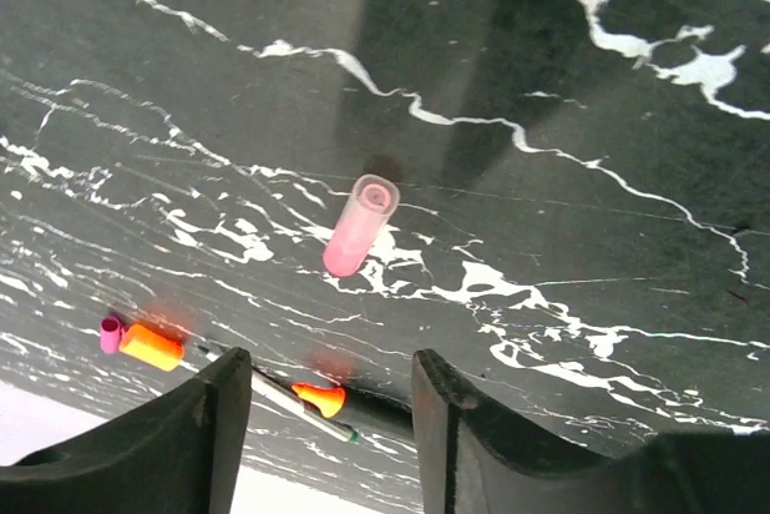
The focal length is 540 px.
Which is the closer of the two, the pink pen cap at x=373, y=203 or the orange cap at x=148, y=347?
[1] the pink pen cap
[2] the orange cap
[1]
For my lab report, what is the width of the pink pen cap at x=373, y=203 (mm)?
11 mm
